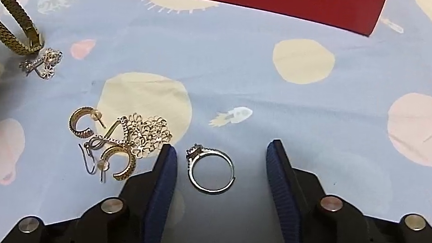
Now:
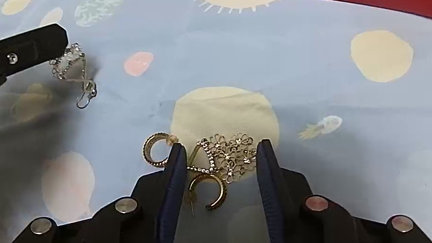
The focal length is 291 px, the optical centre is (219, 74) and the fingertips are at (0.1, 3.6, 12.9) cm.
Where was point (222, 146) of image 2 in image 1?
[137, 124]
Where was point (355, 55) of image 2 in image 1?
[276, 58]
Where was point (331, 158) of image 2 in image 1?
[237, 145]
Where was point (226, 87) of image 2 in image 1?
[151, 74]
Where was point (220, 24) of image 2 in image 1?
[159, 21]
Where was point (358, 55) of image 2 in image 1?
[279, 59]
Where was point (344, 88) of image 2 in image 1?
[260, 86]
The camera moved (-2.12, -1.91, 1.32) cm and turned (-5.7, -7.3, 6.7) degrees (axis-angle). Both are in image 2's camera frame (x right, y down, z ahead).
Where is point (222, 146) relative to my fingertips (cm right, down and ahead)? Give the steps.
Same point in image 1: (137, 124)
Lens distortion: small
Without the rotation = (137, 124) rotated by (5.7, 7.3, -6.7) degrees = (181, 100)
Shift in y = 100 - 146 = -46 px
Pixels from centre = 100 - 74 = 26 px
Depth = (focal length × move down - pixels from centre × move ahead) / shift = (291 × (-1.91) - 26 × 1.32) / (-46) = (-555.81 - 34.32) / (-46) = -590.13 / (-46) = 12.8 cm
Right of the camera = (x - centre x) × depth / focal length = (222 - 219) × 12.8 / 291 = 0.1 cm
Down from the camera = (y - centre y) × depth / focal length = (146 - 74) × 12.8 / 291 = 3.2 cm
From the fingertips = (right, down, depth) - fingertips = (0.1, 3.2, 12.8) - (0.1, 3.6, 12.9) = (0.0, -0.4, -0.1) cm
If I closed now, would that point be between the fingertips? yes
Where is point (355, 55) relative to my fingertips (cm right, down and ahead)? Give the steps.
Same point in image 1: (276, 58)
Lens distortion: too large to triangulate
Estimated depth ≈ 13.9 cm
Right of the camera ≈ 7.1 cm
Down from the camera ≈ -1.0 cm
From the fingertips = (right, down, depth) - fingertips = (7.1, -1.0, 13.9) - (0.1, 3.6, 12.9) = (7.0, -4.6, 1.0) cm
If I closed now, would that point be between the fingertips? no
